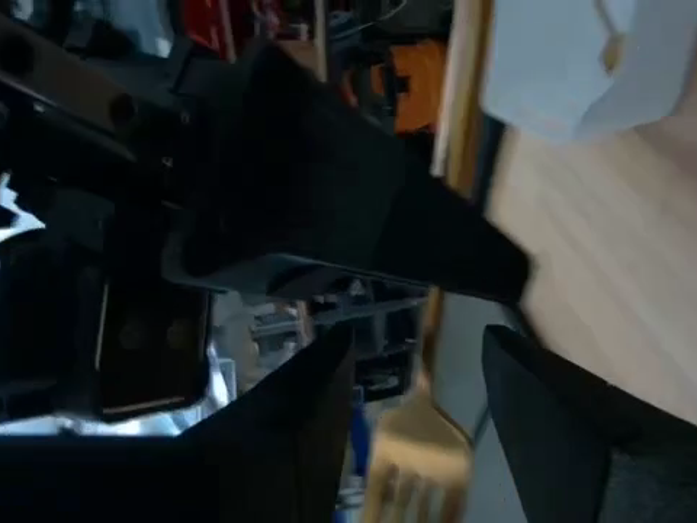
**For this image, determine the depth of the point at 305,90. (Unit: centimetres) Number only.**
11.1

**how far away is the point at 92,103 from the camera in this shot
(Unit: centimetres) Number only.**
9.7

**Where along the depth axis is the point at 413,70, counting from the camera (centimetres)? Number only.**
246.6

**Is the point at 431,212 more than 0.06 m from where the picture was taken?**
yes

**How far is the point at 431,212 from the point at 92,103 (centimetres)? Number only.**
7.3

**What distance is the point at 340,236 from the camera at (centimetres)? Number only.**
10.9

